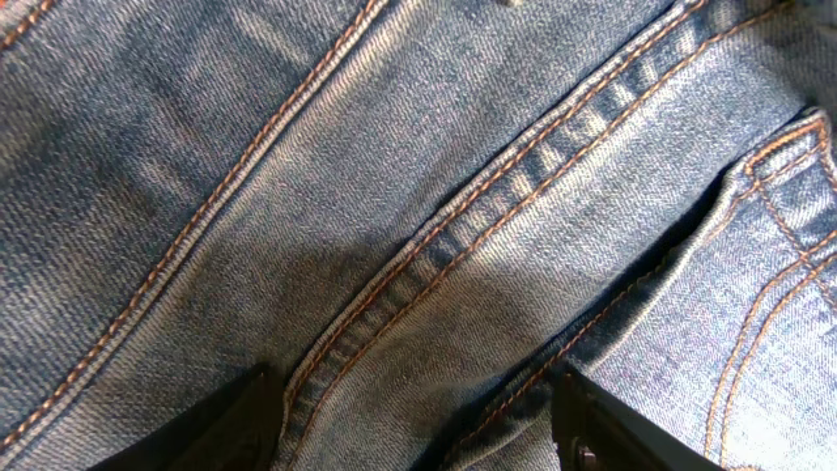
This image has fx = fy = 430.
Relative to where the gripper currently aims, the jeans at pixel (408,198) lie 0.1 centimetres left and 4.0 centimetres up.
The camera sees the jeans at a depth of 8.9 centimetres.
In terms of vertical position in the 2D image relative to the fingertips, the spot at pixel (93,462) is further down.
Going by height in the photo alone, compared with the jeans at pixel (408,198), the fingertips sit lower.
